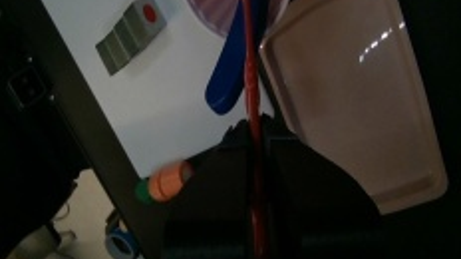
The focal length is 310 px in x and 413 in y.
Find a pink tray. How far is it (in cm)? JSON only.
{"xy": [362, 82], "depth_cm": 34.3}
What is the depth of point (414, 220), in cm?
38.1
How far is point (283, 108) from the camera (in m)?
0.383
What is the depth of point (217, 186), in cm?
8.8
